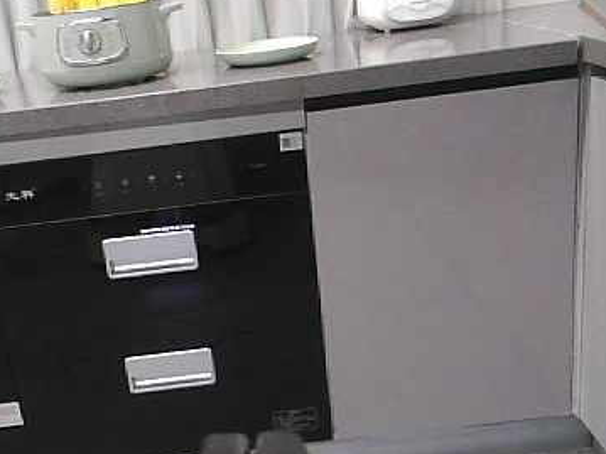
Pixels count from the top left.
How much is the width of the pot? 13 cm
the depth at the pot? 145 cm
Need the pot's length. 24 cm
